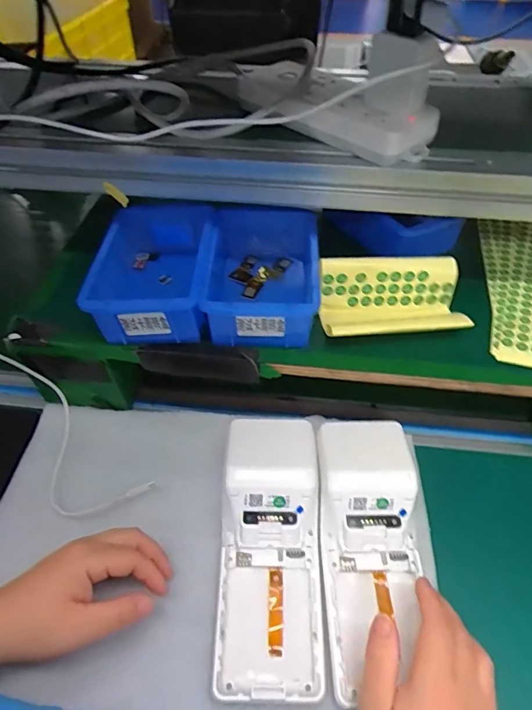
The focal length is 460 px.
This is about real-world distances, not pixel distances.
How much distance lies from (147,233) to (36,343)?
0.496 ft

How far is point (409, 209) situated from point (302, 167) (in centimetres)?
10.8

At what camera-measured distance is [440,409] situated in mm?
499

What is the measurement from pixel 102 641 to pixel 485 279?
0.464 m

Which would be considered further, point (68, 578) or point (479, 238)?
point (479, 238)

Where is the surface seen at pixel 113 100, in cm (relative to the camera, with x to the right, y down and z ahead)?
(-15.4, -25.7, 46.9)

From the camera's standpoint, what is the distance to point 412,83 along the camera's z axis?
367 mm

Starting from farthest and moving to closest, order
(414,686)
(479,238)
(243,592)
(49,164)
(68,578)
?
(479,238) > (49,164) > (243,592) > (68,578) > (414,686)

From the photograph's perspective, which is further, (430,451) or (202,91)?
(202,91)

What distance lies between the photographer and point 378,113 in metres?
0.406

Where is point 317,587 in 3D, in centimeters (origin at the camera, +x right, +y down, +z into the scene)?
(4.1, 18.2, 36.4)

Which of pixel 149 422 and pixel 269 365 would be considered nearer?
pixel 269 365

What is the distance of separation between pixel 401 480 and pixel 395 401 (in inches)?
6.01

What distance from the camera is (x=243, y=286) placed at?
17.76 inches

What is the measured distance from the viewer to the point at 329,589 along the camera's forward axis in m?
0.364

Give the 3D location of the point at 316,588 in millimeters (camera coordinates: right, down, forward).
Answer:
(39, 183, 364)

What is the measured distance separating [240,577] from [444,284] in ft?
1.007

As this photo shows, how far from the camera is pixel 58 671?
33.6cm

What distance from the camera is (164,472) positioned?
1.448ft

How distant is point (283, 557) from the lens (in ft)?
1.227

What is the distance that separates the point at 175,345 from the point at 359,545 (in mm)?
224

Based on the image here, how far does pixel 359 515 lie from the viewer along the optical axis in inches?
14.62

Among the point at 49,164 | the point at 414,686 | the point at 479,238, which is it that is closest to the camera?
the point at 414,686
